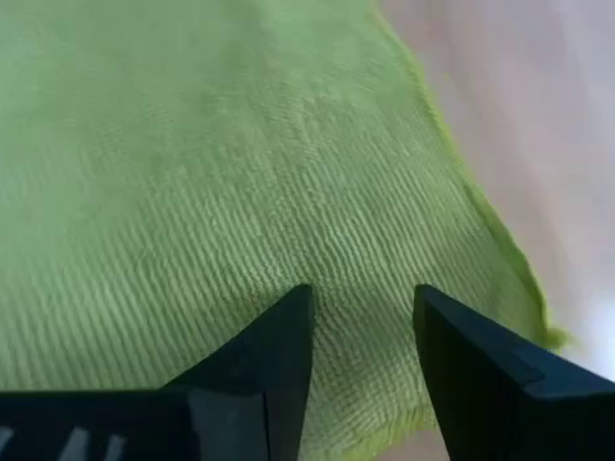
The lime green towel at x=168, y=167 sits 120 millimetres from the camera.
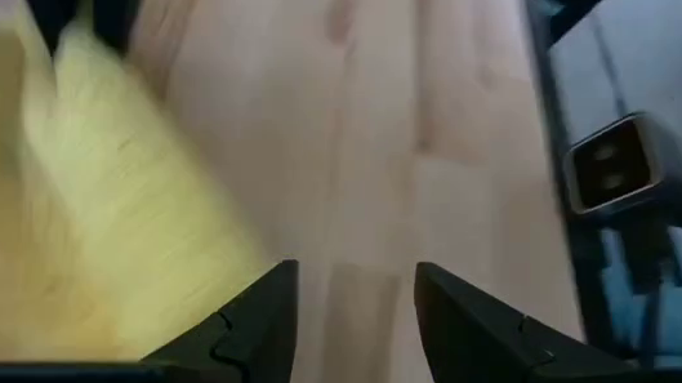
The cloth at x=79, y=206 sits 132 millimetres from the camera.
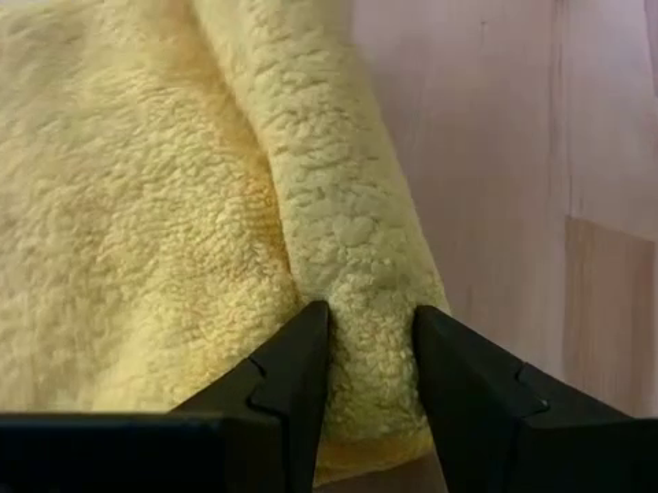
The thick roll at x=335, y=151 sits 105 millimetres from the camera.
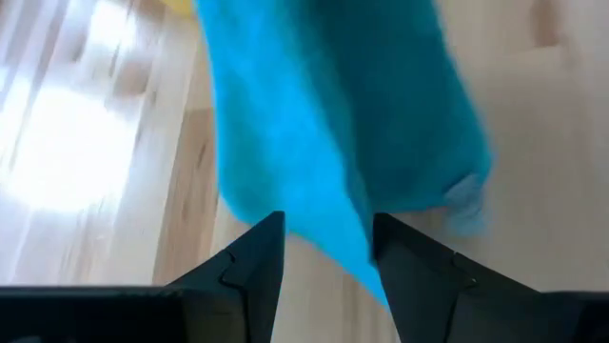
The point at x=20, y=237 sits 248 millimetres from the camera.
